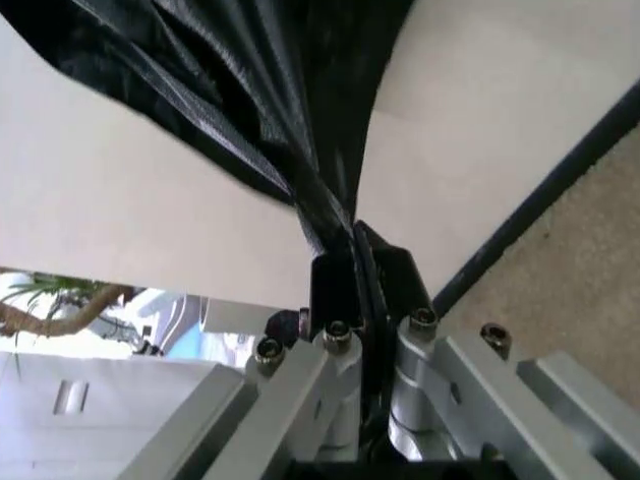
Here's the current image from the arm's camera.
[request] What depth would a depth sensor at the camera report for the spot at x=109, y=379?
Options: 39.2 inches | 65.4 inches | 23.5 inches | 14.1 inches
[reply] 39.2 inches
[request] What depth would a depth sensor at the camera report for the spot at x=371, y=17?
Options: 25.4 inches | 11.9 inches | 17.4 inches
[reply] 11.9 inches
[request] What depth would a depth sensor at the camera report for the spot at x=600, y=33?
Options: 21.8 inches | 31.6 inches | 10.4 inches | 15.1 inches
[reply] 15.1 inches
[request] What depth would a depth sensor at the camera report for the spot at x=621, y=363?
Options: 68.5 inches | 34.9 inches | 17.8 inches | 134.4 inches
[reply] 17.8 inches
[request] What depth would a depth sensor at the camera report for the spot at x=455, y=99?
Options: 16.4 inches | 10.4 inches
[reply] 16.4 inches
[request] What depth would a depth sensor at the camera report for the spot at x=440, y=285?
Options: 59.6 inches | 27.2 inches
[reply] 27.2 inches
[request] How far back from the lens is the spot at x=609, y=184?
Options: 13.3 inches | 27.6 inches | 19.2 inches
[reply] 19.2 inches
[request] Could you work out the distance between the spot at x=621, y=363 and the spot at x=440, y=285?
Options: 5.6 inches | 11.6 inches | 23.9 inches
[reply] 11.6 inches
